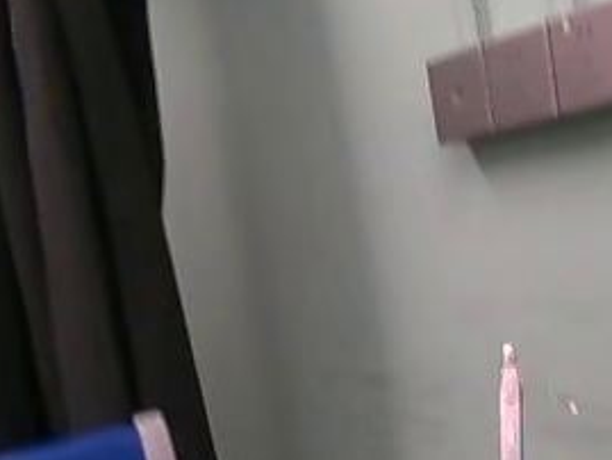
**farther from camera: the point at x=333, y=185 or the point at x=242, y=187?**
point at x=242, y=187

**How far are the point at x=242, y=187 and the point at x=292, y=247 from each other (centimetres)? No need to be exact. Number only.**
15

**How distant is the point at x=162, y=101 from the point at x=428, y=399 (centimetres)? No need to be exact. Number only.**
76

**Where along the depth axis is the point at x=292, y=247, counting from the camera (centimetres)? No need to be exact. Number only.**
130

